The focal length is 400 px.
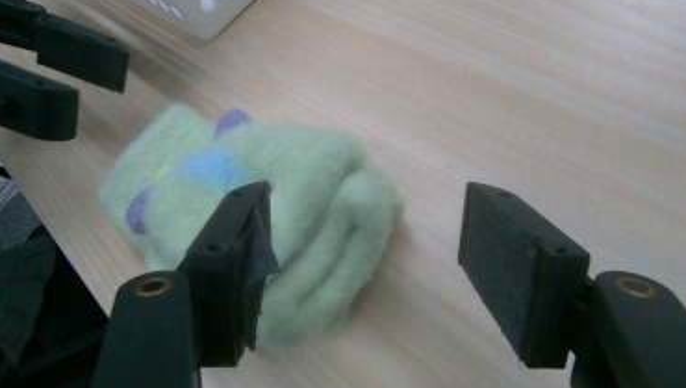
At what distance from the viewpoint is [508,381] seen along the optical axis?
5.07 inches

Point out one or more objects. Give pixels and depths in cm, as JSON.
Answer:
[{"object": "green fuzzy sock", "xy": [310, 197], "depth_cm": 14.2}]

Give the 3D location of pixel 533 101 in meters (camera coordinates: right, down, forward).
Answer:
(0.080, -0.039, 0.171)

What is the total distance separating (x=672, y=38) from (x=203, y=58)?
23.2 cm

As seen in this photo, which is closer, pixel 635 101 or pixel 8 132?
pixel 635 101

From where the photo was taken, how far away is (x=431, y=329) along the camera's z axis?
14.2cm

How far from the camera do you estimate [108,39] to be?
18.9 centimetres

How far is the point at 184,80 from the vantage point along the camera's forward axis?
23.5 cm

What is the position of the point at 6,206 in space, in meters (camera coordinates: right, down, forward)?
(-0.984, 0.038, 1.137)

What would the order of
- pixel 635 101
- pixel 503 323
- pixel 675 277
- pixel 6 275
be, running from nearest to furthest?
1. pixel 503 323
2. pixel 675 277
3. pixel 635 101
4. pixel 6 275

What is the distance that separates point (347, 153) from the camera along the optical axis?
0.492 feet

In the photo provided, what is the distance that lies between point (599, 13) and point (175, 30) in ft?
0.79

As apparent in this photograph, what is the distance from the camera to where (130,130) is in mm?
228

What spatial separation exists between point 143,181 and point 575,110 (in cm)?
18.6

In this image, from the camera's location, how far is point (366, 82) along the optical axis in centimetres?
19.9

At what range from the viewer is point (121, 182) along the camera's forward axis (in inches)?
7.23

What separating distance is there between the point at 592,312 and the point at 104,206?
0.20 metres

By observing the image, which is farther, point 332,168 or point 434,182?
point 434,182
